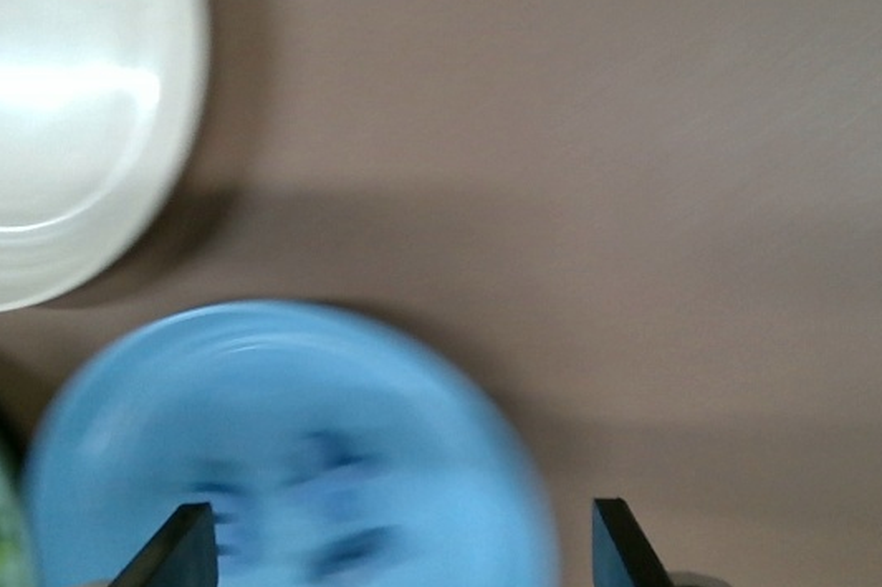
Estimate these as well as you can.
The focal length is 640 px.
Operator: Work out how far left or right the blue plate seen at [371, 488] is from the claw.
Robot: 1.7 cm to the left
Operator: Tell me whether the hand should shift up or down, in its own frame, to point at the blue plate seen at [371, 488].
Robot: down
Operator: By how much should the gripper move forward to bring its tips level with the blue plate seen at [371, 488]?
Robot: ~7.8 cm
